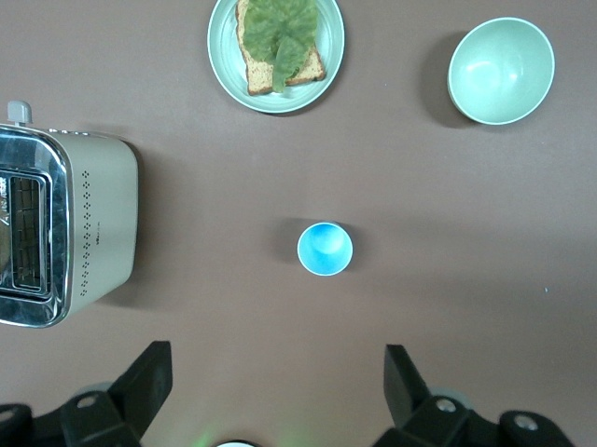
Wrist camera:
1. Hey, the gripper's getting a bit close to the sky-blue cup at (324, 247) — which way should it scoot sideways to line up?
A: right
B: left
A
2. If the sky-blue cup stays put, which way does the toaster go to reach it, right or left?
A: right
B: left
A
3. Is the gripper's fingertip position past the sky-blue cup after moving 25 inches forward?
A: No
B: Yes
B
